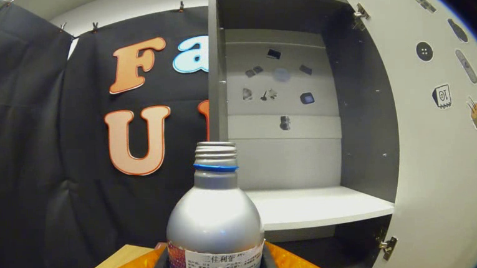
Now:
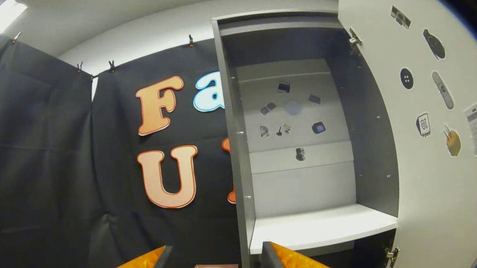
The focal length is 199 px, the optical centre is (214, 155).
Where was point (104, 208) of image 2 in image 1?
[65, 174]
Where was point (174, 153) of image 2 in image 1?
[144, 113]
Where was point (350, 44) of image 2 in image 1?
[353, 18]
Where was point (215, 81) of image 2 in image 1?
[200, 44]
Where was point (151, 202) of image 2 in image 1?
[115, 167]
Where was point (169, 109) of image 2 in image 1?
[146, 68]
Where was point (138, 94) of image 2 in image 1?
[115, 53]
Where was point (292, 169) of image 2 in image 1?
[273, 139]
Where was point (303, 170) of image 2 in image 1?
[286, 141]
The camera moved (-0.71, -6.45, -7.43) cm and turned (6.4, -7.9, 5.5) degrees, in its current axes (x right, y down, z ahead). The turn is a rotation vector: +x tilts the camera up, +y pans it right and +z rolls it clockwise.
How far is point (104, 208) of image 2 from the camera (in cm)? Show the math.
Same point in image 1: (65, 174)
Lens distortion: too large to triangulate
Depth by eye ≈ 91.9 cm
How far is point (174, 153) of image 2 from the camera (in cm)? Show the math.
Same point in image 1: (144, 113)
Lens distortion: too large to triangulate
Depth by eye ≈ 85.4 cm
